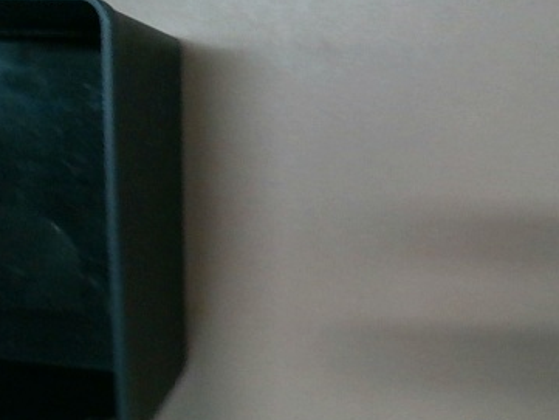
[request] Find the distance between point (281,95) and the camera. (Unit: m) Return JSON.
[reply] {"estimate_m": 0.358}
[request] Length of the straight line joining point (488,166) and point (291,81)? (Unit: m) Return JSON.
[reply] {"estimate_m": 0.125}
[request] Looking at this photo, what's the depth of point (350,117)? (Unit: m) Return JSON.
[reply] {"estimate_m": 0.350}
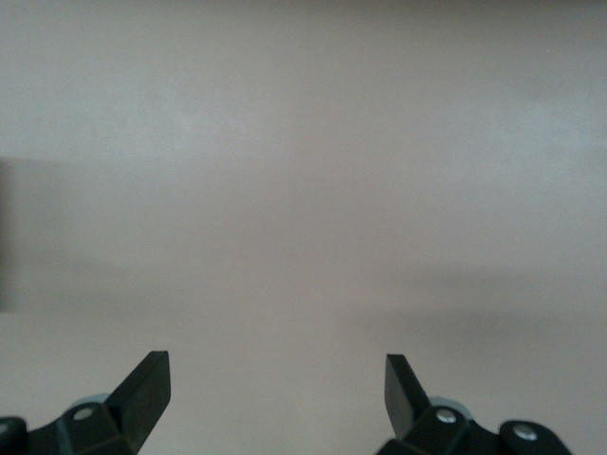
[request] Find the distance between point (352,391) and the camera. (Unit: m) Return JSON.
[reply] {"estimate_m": 0.604}
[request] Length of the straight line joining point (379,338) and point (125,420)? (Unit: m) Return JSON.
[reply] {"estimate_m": 0.523}
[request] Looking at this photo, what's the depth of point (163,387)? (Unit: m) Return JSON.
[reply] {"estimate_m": 0.144}
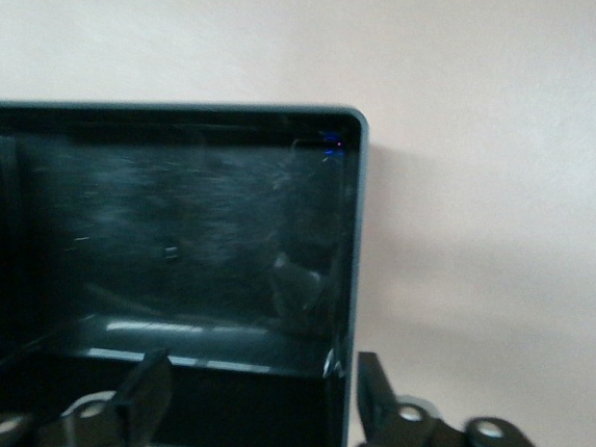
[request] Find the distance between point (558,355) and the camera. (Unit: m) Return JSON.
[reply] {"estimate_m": 0.347}
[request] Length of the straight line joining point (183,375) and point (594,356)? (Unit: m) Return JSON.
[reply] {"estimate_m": 0.350}
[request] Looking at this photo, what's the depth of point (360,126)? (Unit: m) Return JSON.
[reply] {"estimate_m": 0.214}
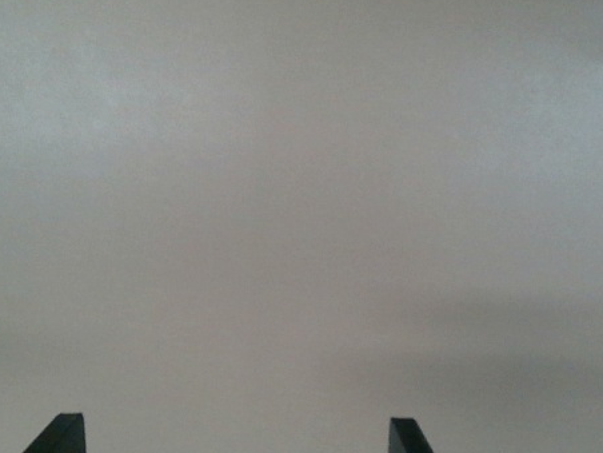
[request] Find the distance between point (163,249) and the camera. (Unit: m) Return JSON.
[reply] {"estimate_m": 0.574}
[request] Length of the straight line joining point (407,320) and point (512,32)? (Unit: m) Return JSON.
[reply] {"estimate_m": 0.327}
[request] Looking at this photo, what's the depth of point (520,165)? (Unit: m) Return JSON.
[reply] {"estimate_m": 0.571}
